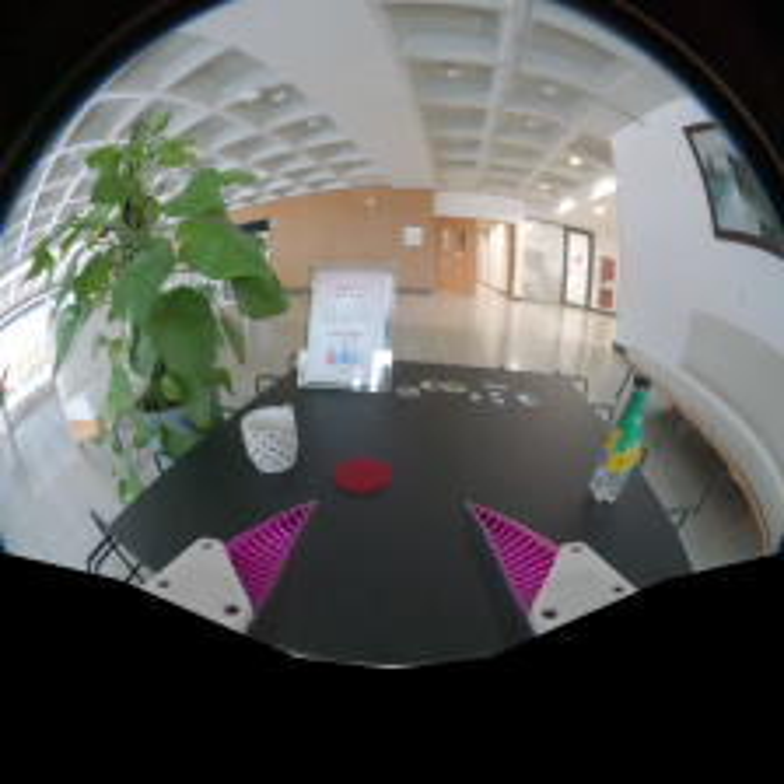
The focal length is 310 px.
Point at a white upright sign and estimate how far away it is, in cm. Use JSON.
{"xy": [348, 330], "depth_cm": 77.6}
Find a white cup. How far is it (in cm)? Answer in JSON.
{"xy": [271, 439], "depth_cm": 43.2}
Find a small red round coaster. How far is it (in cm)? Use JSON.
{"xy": [362, 474], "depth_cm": 47.0}
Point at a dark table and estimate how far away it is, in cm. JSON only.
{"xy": [421, 561], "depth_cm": 31.7}
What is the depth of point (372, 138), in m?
3.46
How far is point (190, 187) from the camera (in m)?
0.47
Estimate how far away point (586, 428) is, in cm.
61.0
